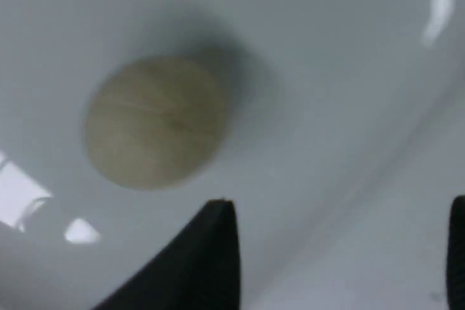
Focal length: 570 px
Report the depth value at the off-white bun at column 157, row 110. Relative to the camera, the off-white bun at column 157, row 110 sits at a depth of 8.2 in.
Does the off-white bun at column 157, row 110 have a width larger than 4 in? No
